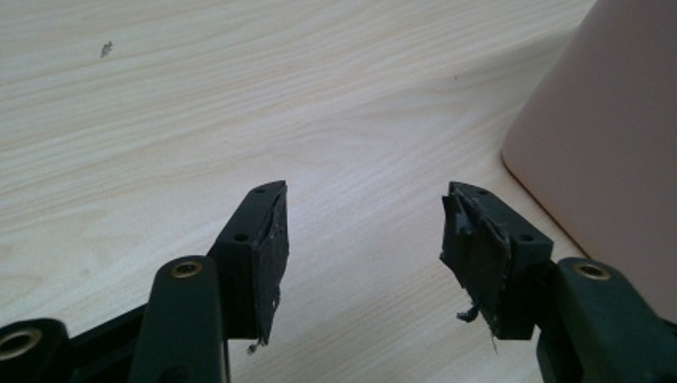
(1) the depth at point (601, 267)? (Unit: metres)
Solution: I'd say 0.069 metres.
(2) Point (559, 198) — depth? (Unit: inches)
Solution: Point (559, 198) sits about 6.6 inches away.
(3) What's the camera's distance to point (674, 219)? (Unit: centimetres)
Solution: Roughly 12.7 centimetres.
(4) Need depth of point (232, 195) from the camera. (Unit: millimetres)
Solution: Maybe 173 millimetres.
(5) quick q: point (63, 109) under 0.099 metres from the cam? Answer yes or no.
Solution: no
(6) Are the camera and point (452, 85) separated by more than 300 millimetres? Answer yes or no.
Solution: no
